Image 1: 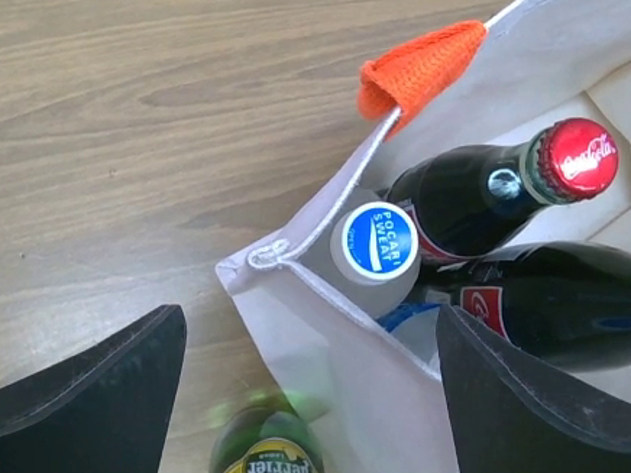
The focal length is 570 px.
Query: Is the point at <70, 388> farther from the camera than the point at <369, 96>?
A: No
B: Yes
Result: A
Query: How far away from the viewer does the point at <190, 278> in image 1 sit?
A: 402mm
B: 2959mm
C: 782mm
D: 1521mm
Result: A
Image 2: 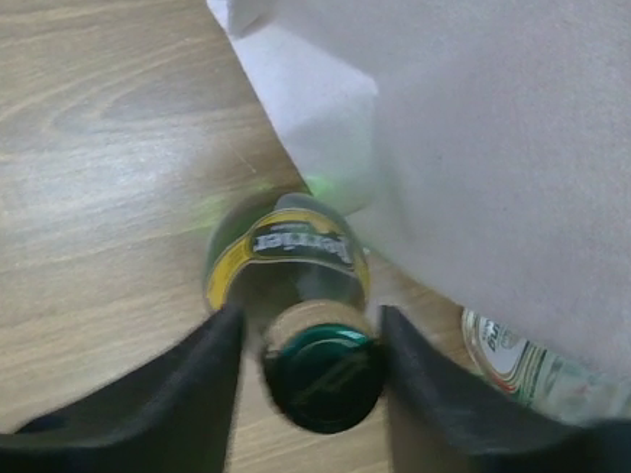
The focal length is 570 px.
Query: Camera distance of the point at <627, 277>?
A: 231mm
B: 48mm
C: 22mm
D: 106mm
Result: D
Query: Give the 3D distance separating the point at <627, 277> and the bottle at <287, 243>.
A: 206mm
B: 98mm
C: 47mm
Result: B
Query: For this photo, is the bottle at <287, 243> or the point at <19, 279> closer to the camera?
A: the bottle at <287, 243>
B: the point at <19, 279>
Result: A
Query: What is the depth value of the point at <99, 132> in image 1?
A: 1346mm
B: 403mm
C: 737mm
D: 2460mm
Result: B
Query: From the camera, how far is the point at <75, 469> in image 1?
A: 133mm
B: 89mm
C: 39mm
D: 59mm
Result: B
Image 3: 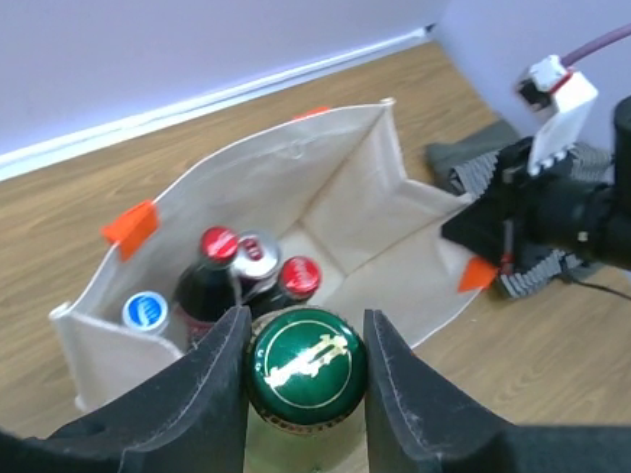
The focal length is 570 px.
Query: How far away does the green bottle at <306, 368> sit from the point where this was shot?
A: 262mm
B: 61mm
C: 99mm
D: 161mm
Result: C
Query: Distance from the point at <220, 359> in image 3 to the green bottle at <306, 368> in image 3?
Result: 17mm
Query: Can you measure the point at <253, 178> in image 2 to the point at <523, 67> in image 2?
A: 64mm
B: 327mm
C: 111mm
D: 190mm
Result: D
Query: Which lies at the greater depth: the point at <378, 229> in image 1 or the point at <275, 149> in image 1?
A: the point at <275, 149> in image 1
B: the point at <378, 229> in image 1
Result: A
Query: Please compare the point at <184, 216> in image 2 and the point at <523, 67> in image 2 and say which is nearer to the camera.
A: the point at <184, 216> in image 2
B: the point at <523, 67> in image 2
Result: B
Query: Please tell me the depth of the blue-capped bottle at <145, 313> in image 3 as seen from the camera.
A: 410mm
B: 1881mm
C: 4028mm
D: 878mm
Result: A
